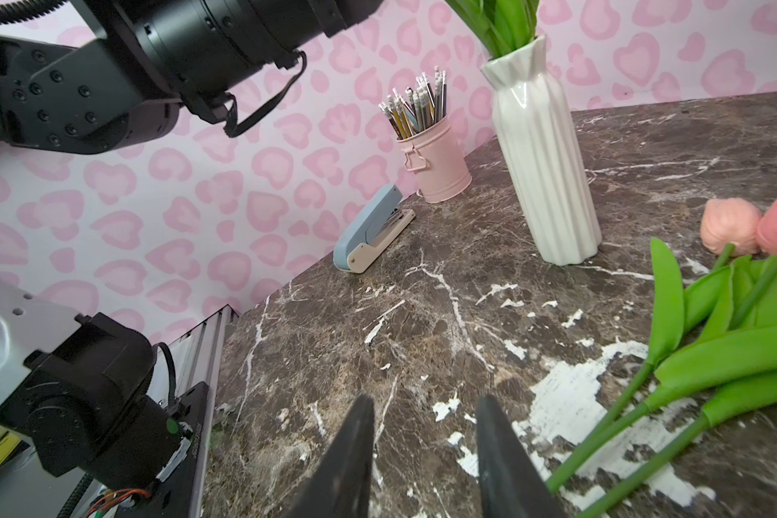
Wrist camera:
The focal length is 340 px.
If the white ribbed vase gets towed away from the middle of the image, which side goes last, left or right?
1: right
2: left
2
If the image were flipped only top to bottom, which side of the blue stapler would the white ribbed vase be on, right or left?
1: left
2: right
2
To make the white ribbed vase as far from the camera as the blue stapler, which way would the white ribbed vase need to move, toward the camera or away from the camera?
1: away from the camera
2: toward the camera
1
Which edge of the image, right or left, is the gripper closer to than the blue stapler is?
1: right
2: left
1
